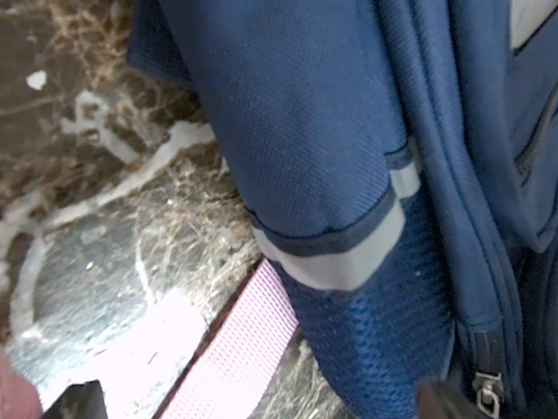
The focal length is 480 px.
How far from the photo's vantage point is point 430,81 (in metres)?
0.12

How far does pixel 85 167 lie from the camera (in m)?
0.11

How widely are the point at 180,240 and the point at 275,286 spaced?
0.04m

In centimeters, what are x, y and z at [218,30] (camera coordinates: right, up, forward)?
(-1.2, 3.3, 8.9)

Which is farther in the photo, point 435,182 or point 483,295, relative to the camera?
point 483,295

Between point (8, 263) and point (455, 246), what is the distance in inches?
4.70

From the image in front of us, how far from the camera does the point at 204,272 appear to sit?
13.7 cm

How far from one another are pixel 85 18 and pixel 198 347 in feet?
0.29

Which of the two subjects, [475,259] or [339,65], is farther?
[475,259]

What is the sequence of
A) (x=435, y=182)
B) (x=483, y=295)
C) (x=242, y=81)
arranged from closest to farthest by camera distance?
(x=242, y=81)
(x=435, y=182)
(x=483, y=295)

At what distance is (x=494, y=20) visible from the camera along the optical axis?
0.386ft

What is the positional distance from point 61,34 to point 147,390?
0.09 meters

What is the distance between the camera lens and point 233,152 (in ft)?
0.36

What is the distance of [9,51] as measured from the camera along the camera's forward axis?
0.305ft

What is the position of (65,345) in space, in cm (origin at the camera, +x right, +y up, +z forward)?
(-5.0, -2.9, 11.6)

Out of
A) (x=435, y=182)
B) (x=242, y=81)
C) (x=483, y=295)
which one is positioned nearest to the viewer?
(x=242, y=81)

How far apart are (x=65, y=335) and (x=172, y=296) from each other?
28mm

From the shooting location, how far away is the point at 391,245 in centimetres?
13.1

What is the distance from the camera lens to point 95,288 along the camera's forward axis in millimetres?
117

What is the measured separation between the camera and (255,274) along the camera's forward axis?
0.488ft

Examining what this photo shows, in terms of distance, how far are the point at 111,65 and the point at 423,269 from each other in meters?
0.10

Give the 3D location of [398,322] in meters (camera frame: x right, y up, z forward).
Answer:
(0.035, -0.030, 0.148)
